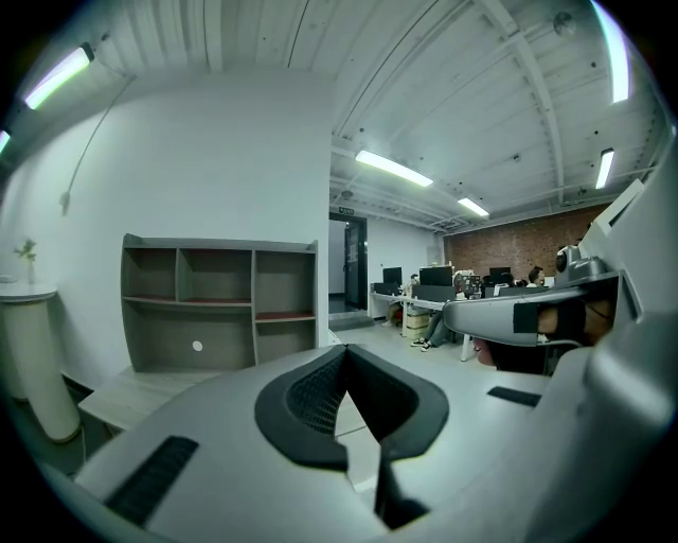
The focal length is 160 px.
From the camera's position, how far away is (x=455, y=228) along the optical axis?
4.43m

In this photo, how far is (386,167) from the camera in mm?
1612

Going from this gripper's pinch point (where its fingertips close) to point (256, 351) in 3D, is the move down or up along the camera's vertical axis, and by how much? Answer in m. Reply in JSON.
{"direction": "down", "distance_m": 0.273}

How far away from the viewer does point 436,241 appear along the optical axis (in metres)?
4.81

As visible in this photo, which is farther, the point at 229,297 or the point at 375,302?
the point at 375,302

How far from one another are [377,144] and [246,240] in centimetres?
204.2

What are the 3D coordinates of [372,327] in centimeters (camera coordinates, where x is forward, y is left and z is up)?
(343.5, -73.9, -130.9)

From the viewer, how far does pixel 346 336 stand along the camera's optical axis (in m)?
2.90

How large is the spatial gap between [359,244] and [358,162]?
2.14m

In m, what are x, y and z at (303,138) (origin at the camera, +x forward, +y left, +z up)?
(0.757, 0.205, 0.747)

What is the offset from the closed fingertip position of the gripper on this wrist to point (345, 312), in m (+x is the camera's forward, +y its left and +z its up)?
(3.595, -0.146, -0.975)

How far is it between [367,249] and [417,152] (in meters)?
2.43

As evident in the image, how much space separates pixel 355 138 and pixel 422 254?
152.71 inches

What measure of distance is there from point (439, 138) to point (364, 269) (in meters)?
3.00

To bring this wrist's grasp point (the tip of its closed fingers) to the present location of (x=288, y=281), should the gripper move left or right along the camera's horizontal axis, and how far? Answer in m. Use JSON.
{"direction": "left", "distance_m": 0.242}

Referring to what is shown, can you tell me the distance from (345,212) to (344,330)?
7.965 feet

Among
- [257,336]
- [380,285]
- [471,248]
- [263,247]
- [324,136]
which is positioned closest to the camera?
[263,247]

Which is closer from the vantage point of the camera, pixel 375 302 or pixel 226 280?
pixel 226 280

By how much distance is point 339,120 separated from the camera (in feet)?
4.49

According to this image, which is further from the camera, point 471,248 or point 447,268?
point 471,248

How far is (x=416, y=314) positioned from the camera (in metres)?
2.65

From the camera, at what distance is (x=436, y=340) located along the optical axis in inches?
86.85

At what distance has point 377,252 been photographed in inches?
157.41

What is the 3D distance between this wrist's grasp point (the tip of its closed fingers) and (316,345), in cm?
61.5

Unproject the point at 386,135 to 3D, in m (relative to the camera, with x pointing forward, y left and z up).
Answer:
(1.554, -0.560, 1.604)

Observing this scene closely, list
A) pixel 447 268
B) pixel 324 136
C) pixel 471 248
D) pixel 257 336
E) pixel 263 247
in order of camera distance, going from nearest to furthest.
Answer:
pixel 263 247, pixel 257 336, pixel 324 136, pixel 447 268, pixel 471 248

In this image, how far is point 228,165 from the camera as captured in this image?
1.982 feet
